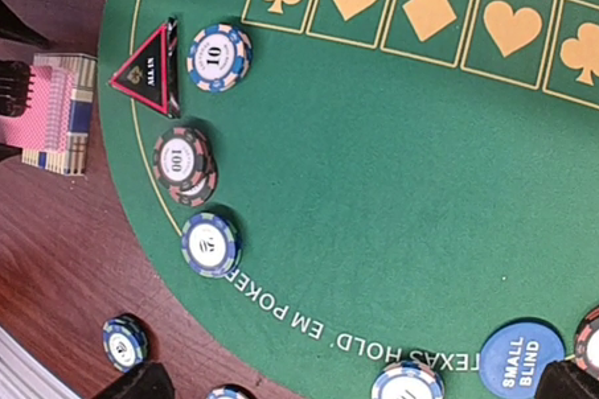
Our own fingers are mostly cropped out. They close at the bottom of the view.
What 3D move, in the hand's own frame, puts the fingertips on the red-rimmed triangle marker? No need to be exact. left 13 cm, up 3 cm and forward 21 cm
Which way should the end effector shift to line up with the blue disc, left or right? right
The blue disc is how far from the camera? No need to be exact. about 22 cm
